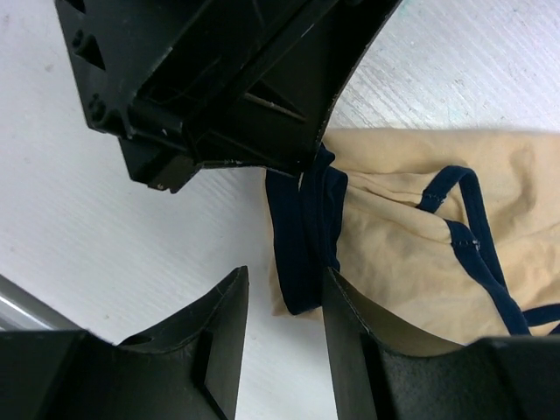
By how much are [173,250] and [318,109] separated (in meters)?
0.104

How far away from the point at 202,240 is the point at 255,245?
0.027m

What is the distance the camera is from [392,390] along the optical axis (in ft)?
0.206

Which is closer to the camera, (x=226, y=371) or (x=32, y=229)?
(x=226, y=371)

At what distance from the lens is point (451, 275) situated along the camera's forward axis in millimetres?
147

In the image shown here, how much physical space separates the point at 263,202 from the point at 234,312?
6.4 centimetres

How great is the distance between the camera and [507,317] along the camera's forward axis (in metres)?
0.153

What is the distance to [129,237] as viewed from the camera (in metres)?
0.173

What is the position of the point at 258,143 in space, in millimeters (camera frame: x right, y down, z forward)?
(-10, -24, 118)

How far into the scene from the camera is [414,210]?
0.469ft

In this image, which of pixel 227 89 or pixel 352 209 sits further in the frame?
pixel 352 209

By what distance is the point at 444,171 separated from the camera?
0.141 m

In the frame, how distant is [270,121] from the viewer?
11.1 cm

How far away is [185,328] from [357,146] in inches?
4.20

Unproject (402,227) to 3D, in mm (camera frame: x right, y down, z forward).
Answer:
(49, 5, 148)

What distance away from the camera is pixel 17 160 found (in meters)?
0.162

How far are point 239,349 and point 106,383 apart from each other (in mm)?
89

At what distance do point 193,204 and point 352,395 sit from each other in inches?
4.41

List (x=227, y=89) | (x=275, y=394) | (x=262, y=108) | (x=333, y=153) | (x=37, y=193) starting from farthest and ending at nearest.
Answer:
(x=275, y=394) → (x=37, y=193) → (x=333, y=153) → (x=262, y=108) → (x=227, y=89)

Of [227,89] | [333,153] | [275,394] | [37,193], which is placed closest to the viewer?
[227,89]

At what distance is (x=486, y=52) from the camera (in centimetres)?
14.8

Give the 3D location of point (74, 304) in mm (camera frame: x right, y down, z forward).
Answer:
(-115, 48, 184)

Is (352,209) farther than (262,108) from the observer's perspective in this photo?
Yes
